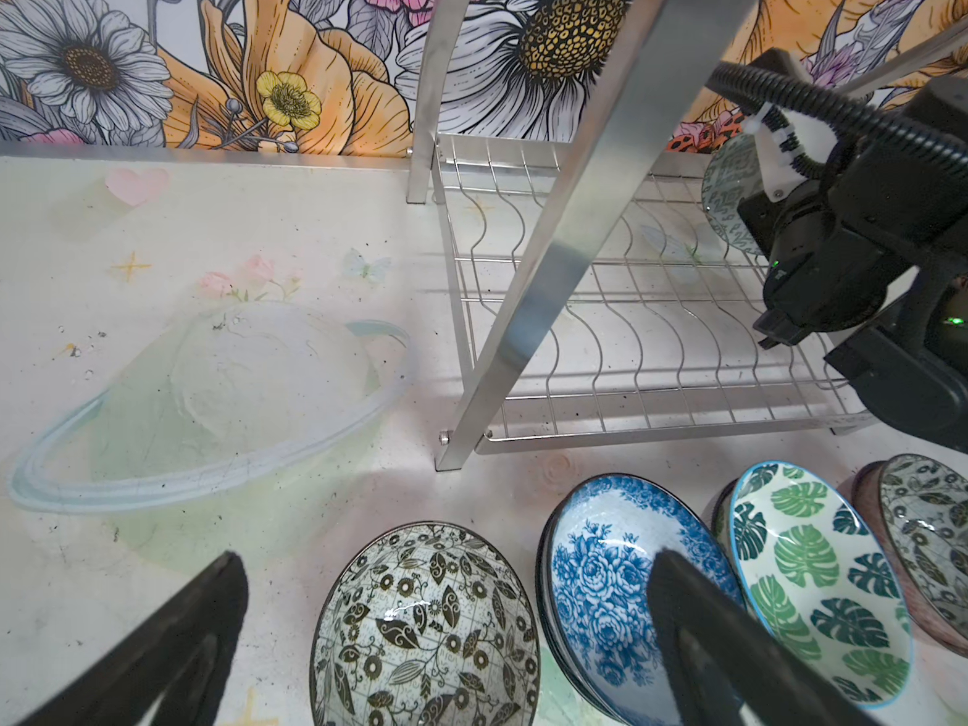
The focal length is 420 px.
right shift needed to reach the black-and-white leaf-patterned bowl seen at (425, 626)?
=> No
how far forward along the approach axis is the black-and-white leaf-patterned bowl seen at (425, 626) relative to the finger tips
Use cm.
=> 10 centimetres
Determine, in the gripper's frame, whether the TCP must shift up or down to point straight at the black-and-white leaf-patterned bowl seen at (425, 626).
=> Down
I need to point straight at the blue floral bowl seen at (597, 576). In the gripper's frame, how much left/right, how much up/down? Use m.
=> 0.10 metres to the right, then 0.16 metres down
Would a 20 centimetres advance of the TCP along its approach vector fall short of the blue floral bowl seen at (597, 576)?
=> No
